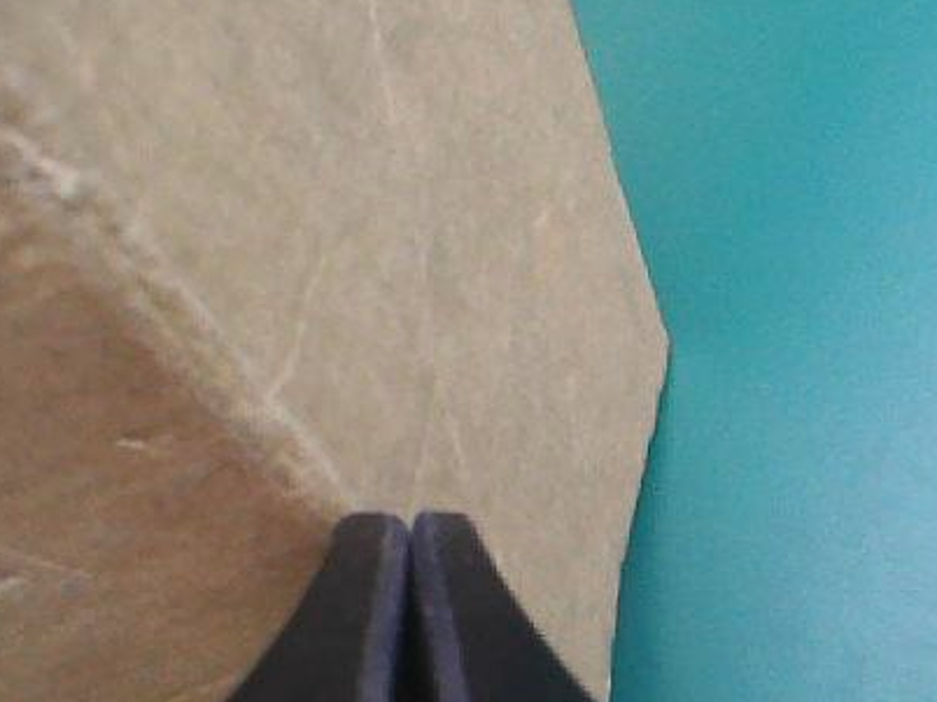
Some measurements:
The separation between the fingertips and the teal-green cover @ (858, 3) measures 20.2 cm.
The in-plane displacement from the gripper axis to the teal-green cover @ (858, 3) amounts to 10.4 cm to the right and 4.2 cm up.
